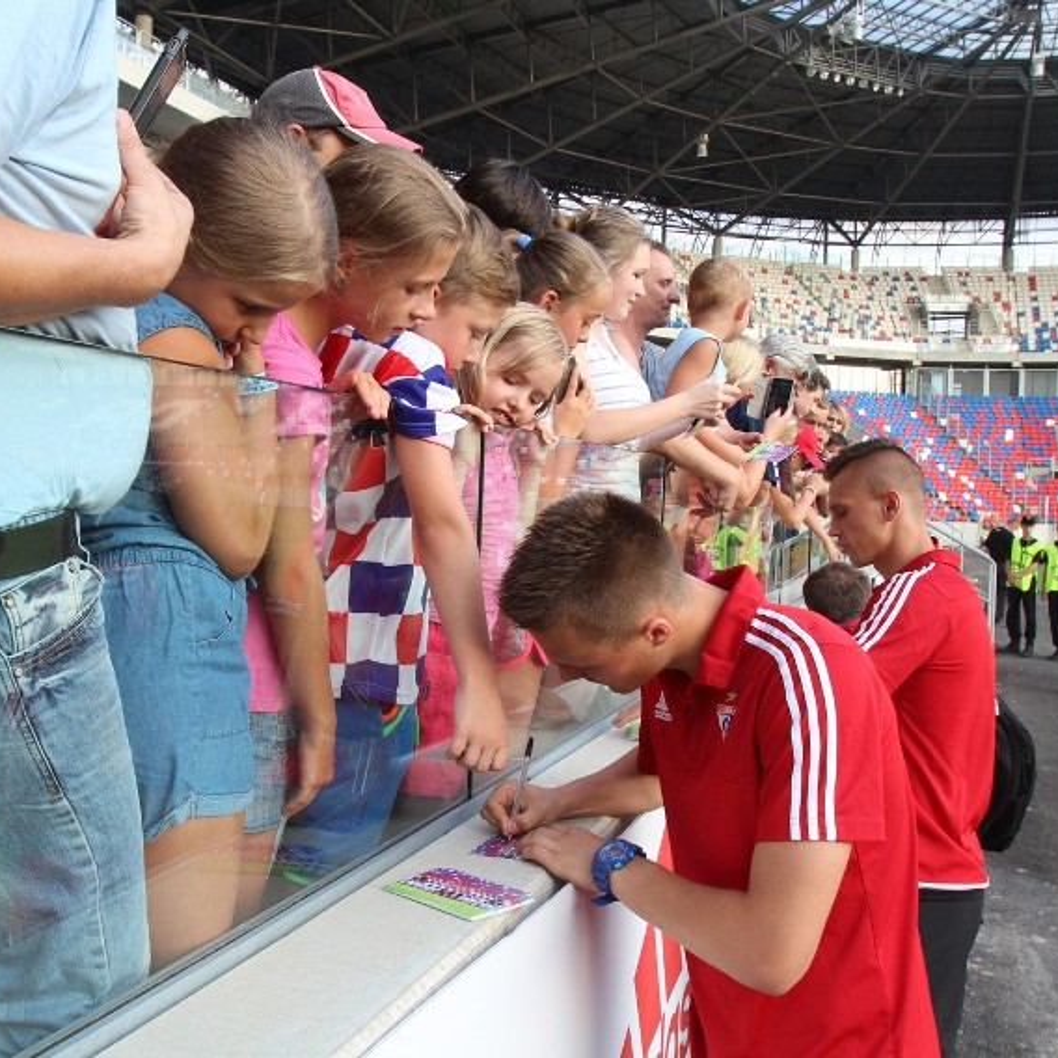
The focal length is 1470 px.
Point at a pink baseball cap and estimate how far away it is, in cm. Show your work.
Position in the image: (326, 107)
Endpoints: (267, 88), (418, 144)
Apparent size = sqrt((418 - 267)^2 + (144 - 88)^2) = 161 px
Real size ≈ 22.8 cm
Distance from the camera = focal length * real size / apparent size = 1470 * 22.8 / 161 = 208.2 cm
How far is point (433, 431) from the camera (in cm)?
162.4
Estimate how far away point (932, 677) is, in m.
2.338
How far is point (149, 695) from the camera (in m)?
1.280
